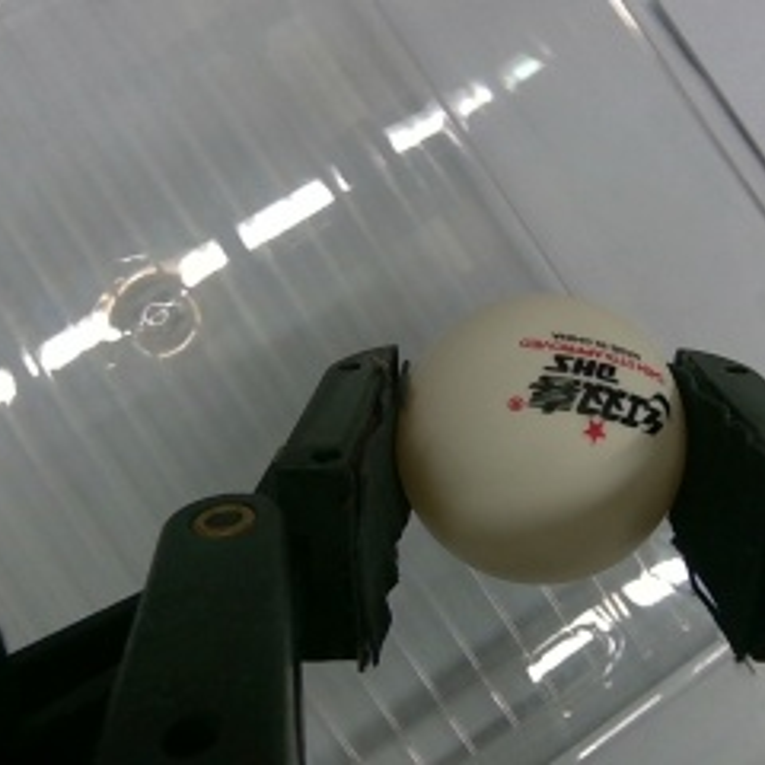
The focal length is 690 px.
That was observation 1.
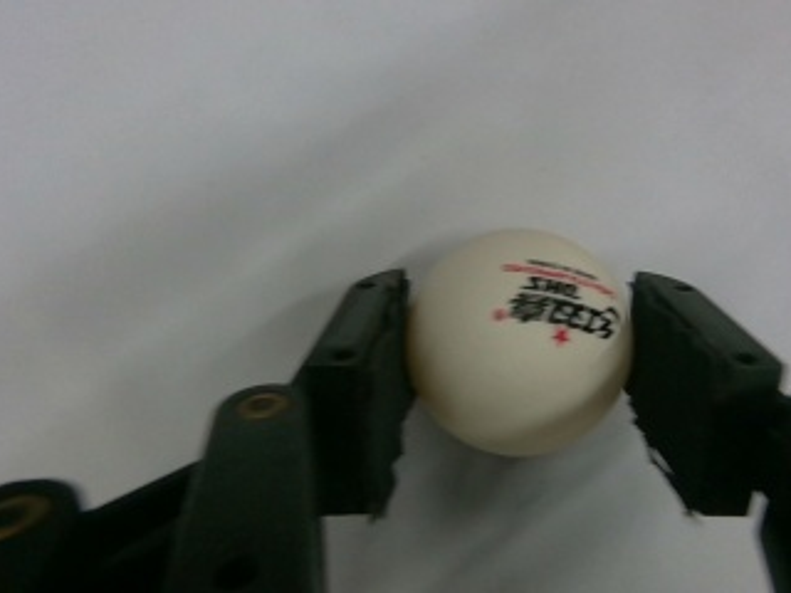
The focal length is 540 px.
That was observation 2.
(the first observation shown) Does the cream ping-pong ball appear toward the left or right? right
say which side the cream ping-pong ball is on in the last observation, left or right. right
